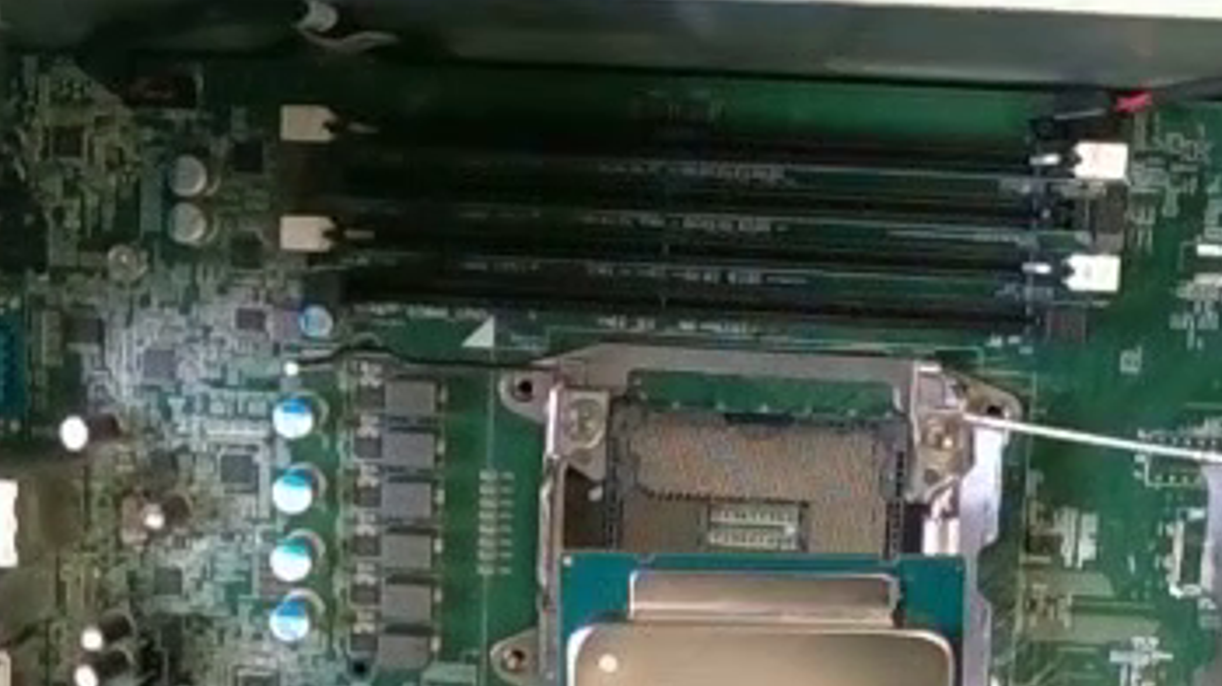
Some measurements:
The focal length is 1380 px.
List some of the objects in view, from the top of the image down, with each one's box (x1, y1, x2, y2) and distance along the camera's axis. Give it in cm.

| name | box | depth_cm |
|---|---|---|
| blue capacitor | [270, 392, 322, 441] | 27.6 |
| blue capacitor | [270, 466, 322, 514] | 27.8 |
| blue capacitor | [270, 532, 322, 584] | 27.9 |
| blue capacitor | [270, 592, 322, 644] | 28.0 |

